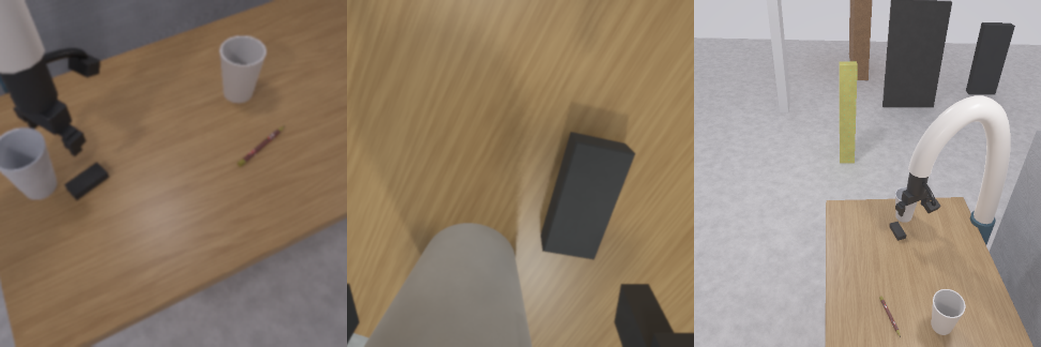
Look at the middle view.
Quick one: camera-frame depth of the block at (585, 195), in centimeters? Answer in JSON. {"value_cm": 17.3}
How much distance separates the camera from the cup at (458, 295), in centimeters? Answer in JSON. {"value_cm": 13.5}
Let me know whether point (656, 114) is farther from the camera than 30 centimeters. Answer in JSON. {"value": false}
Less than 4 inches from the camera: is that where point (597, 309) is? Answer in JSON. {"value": false}
